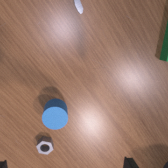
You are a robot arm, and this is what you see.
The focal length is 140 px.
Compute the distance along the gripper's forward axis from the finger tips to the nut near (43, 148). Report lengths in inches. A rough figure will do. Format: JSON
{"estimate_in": 3}
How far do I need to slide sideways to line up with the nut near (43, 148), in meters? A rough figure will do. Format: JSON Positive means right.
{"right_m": -0.03}
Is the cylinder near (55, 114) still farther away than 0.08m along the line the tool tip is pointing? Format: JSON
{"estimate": false}
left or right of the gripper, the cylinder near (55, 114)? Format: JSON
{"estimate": "left"}
